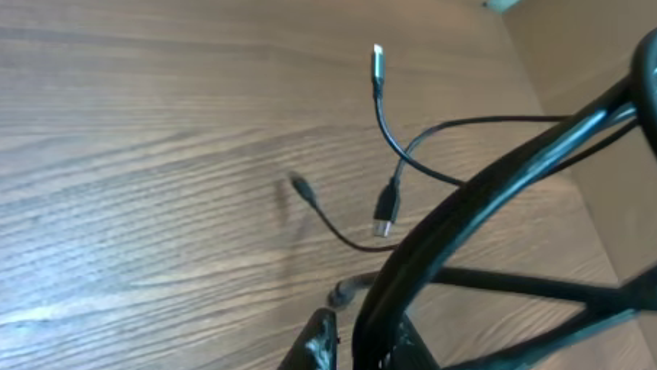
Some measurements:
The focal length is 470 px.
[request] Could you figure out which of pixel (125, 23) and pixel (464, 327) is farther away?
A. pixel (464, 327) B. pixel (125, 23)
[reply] A
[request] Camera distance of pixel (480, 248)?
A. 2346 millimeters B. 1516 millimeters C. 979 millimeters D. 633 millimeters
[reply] D
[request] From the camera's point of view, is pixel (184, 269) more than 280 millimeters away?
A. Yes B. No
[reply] A
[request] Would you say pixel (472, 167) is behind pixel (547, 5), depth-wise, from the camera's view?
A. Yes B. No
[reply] B
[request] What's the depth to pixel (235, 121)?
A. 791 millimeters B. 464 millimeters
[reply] B
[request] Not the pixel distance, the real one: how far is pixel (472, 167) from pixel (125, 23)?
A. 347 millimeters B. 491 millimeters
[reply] B
